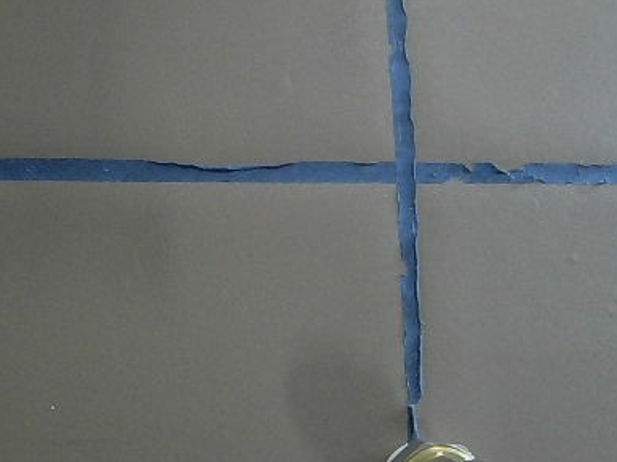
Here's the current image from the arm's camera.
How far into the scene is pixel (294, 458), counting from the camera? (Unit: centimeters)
About 32.3 centimeters.
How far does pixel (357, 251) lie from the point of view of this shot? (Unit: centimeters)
About 33.8 centimeters.
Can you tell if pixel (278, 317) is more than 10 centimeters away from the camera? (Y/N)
Y.
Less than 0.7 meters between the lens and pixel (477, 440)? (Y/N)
Y.
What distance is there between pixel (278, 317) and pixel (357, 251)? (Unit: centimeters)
About 4.6 centimeters.
